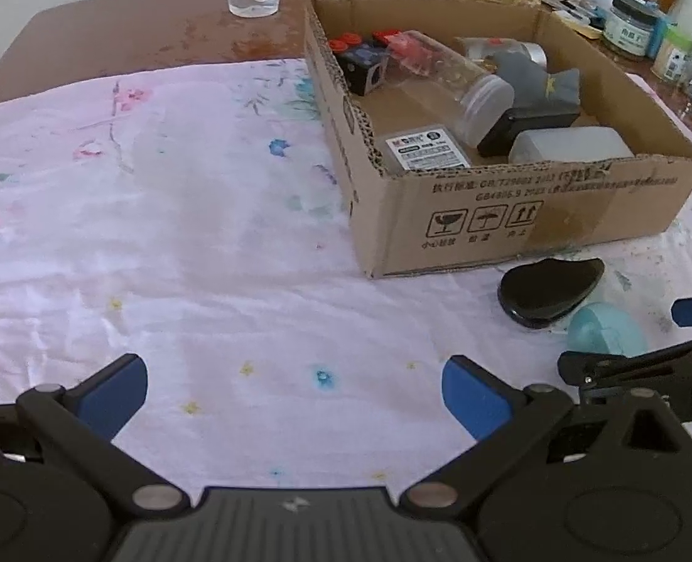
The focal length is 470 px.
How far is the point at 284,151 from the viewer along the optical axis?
0.319m

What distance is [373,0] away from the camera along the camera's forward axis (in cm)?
35.3

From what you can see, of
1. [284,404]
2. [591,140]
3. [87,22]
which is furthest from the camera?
[87,22]

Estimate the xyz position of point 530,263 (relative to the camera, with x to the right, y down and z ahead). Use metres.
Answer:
(0.109, -0.009, 0.261)

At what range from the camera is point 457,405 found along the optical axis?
0.131 metres

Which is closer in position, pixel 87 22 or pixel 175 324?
pixel 175 324

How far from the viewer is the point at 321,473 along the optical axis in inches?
7.71

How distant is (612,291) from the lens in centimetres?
27.2

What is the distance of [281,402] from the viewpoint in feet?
0.699

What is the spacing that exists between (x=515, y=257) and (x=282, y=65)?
0.878ft

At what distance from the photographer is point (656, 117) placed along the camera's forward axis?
0.939 feet

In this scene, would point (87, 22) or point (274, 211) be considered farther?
point (87, 22)

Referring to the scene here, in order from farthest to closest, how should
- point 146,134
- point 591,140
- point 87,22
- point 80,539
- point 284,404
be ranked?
point 87,22, point 146,134, point 591,140, point 284,404, point 80,539

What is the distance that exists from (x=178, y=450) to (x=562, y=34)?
18.04 inches

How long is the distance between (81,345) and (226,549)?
20.3cm

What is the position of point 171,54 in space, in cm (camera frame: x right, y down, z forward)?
(-17.0, -22.5, 40.4)

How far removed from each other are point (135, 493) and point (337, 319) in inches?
7.32

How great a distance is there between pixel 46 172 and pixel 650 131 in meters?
0.461

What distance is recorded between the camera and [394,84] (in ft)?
1.143

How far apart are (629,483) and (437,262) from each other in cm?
20.3

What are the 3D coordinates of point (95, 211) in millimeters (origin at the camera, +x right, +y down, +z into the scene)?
(-160, -43, 266)

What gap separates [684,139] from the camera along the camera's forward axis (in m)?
0.263

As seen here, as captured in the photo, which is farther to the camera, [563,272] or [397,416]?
[563,272]
